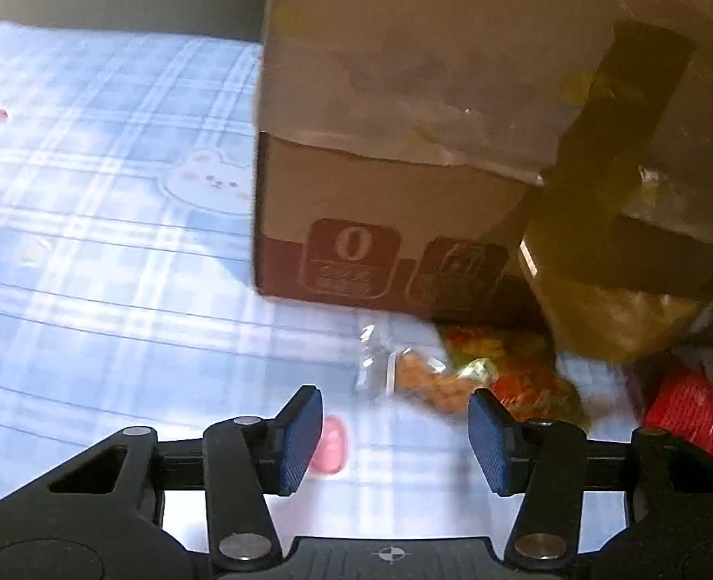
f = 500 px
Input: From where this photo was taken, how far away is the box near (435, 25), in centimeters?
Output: 12.9
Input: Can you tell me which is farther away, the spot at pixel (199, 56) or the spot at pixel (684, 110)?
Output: spot at pixel (199, 56)
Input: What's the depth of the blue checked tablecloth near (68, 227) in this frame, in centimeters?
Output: 25.2
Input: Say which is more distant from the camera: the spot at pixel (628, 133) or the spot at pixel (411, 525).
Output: spot at pixel (411, 525)
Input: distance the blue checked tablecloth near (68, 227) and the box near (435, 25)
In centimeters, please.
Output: 22.7
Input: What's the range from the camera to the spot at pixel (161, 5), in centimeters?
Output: 102.7
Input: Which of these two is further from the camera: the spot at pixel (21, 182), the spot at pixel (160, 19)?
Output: spot at pixel (160, 19)
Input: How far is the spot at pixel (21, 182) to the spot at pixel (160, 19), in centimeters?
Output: 103.1
